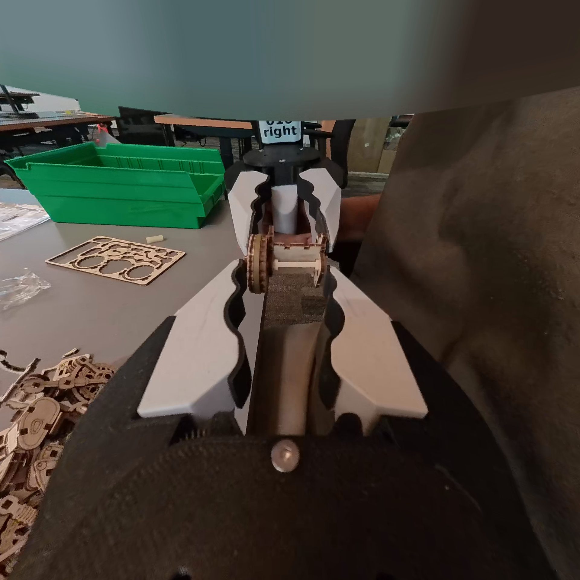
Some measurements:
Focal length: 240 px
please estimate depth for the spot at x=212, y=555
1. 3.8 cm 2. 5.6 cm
1. 3.8 cm
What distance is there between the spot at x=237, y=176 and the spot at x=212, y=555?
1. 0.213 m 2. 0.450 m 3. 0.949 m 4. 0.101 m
1. 0.213 m
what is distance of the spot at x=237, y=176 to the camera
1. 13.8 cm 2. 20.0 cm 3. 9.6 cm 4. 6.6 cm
2. 20.0 cm
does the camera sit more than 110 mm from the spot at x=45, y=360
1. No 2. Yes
2. Yes
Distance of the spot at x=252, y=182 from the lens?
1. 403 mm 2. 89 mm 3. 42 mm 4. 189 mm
4. 189 mm
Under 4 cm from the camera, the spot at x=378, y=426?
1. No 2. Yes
1. No
